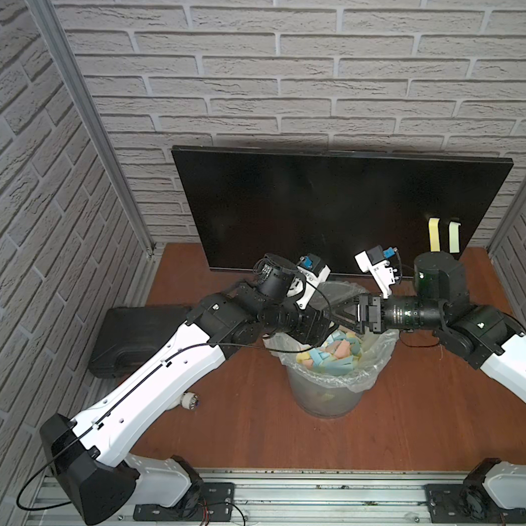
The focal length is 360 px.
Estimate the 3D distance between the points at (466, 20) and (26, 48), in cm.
89.7
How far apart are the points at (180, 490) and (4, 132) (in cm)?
71.6
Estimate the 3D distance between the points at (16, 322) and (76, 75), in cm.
56.7
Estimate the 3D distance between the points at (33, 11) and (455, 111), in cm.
95.1
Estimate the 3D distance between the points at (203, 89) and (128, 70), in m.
0.172
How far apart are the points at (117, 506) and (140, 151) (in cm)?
87.1
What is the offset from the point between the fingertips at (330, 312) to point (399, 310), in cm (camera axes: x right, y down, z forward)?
10.4, -0.9, -7.4
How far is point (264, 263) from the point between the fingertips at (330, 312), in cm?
18.4
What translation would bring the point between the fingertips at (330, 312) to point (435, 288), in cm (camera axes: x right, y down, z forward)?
14.4, -4.5, -12.5
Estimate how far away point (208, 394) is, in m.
0.898
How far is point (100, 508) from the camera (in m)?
0.417
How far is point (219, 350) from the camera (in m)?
0.471
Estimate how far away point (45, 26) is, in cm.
74.3
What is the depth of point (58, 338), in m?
0.810
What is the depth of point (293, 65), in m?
0.825
